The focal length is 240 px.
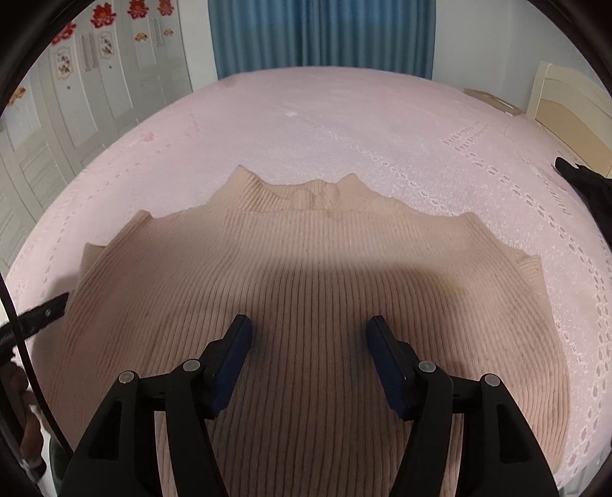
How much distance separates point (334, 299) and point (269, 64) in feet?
7.051

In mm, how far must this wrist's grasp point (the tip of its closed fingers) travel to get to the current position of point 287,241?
60

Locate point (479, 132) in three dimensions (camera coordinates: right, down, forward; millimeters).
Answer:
(395, -298, 384)

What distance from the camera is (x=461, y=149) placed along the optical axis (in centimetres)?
30.3

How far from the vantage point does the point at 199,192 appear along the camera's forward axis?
0.756ft

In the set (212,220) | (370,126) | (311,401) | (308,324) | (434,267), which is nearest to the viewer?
(311,401)

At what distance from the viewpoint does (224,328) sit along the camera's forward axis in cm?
11.4

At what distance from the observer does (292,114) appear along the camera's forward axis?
38.3 cm

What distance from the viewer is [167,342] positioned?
106 mm

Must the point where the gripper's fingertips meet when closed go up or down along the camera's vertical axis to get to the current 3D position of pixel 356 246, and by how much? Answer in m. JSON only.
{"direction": "up", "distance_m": 0.045}

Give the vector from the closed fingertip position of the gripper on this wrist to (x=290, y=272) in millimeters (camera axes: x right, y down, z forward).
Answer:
(-13, -29, 11)

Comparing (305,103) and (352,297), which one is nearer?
(352,297)

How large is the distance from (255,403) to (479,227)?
209mm

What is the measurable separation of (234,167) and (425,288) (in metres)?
0.243

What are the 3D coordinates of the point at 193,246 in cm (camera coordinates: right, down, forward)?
(-8.5, -1.0, 15.9)

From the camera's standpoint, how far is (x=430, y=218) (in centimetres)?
17.8

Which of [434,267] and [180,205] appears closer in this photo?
[434,267]

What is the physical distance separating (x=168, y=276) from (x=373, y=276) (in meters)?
0.132

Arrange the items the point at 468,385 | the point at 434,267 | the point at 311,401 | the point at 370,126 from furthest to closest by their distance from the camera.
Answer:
1. the point at 370,126
2. the point at 434,267
3. the point at 311,401
4. the point at 468,385

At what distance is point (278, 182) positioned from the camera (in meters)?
0.230

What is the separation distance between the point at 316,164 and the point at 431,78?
200.4 cm

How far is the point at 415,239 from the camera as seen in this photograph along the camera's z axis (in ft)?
0.518

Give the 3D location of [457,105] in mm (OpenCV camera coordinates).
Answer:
(492, -515, 546)

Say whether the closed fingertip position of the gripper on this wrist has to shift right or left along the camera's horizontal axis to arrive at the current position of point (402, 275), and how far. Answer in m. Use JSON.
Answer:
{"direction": "right", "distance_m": 0.055}

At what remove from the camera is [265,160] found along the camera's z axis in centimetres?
26.3

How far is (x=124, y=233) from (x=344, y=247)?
0.624ft
